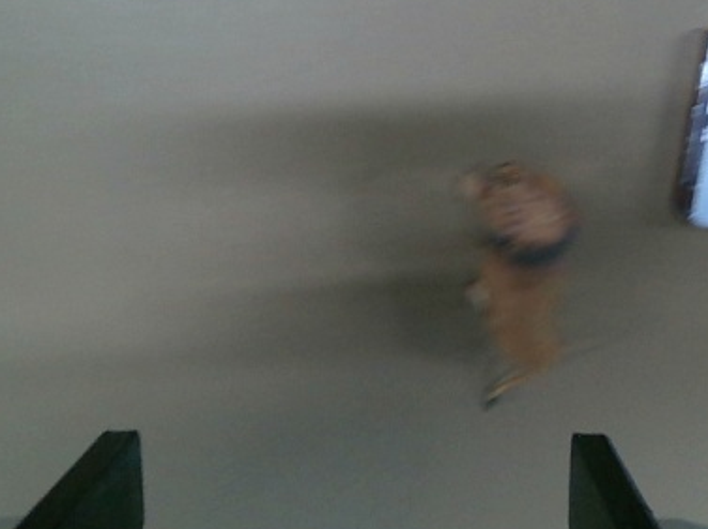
Query: How much space is there between your fingertips and the brown plush toy @ (530, 218)?
Result: 173 mm, roughly.
